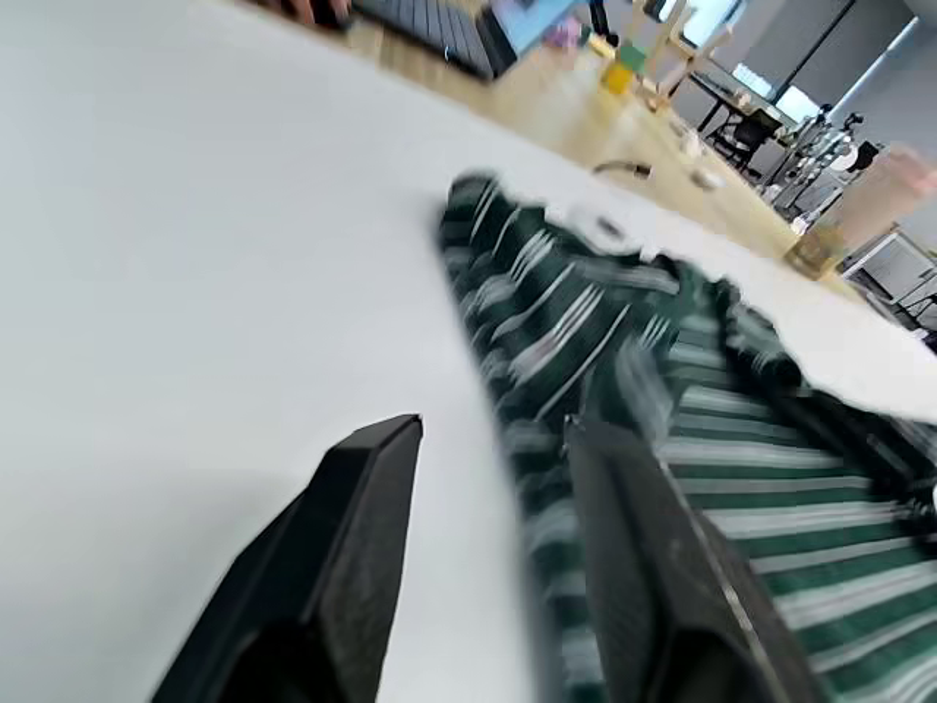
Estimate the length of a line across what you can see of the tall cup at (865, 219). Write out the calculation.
Physical size ≈ 7.4 cm
Edge pixels: (842, 196), (880, 235)
Size in pixels = √((880 - 842)² + (235 - 196)²) = 54 px
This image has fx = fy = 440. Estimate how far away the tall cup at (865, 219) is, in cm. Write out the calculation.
Depth = focal length · physical size / size in pixels = 440 · 7.4 / 54 = 60.3 cm
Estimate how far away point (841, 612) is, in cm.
19.1
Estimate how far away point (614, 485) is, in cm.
6.8
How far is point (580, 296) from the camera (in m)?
0.21
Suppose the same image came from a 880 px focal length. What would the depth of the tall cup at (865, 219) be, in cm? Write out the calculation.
Depth = focal length · physical size / size in pixels = 880 · 7.4 / 54 = 120.6 cm
